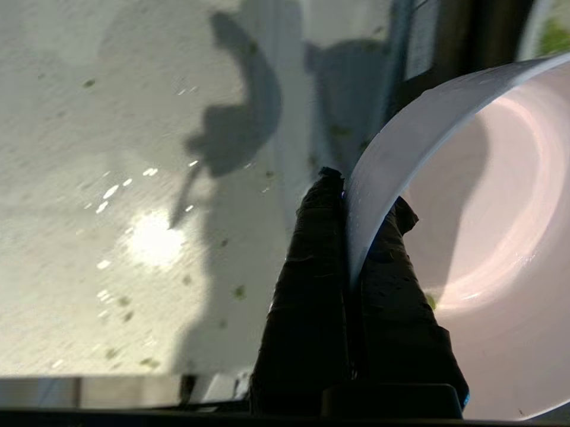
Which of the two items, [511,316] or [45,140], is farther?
[45,140]

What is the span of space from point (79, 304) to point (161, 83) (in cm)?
19.9

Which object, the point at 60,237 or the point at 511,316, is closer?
the point at 511,316

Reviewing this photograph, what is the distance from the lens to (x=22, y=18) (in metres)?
0.292

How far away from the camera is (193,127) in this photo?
1.100 ft

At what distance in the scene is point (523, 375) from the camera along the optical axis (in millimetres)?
158

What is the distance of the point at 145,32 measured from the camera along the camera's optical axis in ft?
1.037

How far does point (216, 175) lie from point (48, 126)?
133 mm

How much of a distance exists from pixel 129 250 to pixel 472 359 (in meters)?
0.278

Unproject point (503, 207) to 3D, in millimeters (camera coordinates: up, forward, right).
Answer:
(3, 170, 100)

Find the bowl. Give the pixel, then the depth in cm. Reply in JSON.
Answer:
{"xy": [524, 236], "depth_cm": 17.5}

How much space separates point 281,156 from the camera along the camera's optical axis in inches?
14.06

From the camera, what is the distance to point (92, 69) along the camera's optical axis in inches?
12.17

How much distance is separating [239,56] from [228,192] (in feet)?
0.391

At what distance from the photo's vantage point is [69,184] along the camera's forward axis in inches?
12.41

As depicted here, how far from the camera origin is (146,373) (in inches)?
14.17

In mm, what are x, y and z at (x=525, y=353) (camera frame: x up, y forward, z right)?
(-62, 163, 107)

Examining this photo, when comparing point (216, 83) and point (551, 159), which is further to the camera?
point (216, 83)
